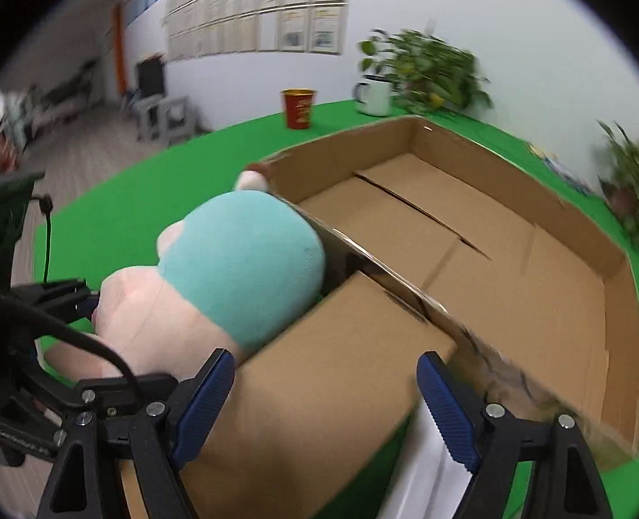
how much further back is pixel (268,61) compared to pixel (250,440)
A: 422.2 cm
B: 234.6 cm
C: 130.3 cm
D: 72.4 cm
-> C
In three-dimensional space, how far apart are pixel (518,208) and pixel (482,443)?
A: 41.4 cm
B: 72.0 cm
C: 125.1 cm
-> A
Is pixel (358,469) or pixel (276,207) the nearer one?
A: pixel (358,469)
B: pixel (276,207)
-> A
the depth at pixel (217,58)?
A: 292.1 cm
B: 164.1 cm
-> B
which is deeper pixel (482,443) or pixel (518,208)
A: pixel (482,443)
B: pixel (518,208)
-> B
